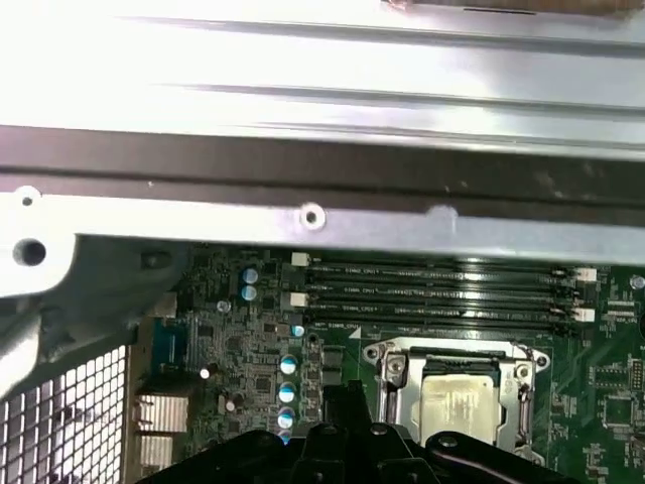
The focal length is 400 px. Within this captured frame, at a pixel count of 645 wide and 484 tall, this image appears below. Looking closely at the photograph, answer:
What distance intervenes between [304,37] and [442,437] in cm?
22.9

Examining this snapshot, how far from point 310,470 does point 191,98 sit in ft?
0.727

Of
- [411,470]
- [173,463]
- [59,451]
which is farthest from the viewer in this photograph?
[173,463]

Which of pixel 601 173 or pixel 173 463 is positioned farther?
pixel 173 463

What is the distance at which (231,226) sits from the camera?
0.229ft

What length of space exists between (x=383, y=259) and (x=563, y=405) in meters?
0.129

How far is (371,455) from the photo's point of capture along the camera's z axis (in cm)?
9.9

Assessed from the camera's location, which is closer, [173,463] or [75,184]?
[75,184]

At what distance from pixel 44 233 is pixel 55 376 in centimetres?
8.5

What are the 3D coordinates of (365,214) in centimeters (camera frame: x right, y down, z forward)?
(0.8, -0.6, 7.0)

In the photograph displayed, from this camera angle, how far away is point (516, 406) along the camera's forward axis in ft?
0.694

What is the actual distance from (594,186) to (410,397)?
169mm

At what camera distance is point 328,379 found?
21.0 cm

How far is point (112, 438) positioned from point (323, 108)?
20.6cm

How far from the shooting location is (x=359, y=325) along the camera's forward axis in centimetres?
21.8

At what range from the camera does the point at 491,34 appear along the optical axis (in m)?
0.245

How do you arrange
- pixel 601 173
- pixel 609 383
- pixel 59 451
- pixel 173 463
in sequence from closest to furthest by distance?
pixel 601 173, pixel 59 451, pixel 173 463, pixel 609 383

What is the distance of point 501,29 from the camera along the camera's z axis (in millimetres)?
245

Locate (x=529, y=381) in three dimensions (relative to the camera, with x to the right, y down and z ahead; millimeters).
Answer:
(113, 73, 213)

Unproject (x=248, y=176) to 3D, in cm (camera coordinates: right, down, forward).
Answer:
(-1.2, -1.2, 6.9)

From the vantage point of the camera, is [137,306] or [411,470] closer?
[411,470]

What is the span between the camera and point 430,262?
216 millimetres

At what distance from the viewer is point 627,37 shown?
247 mm
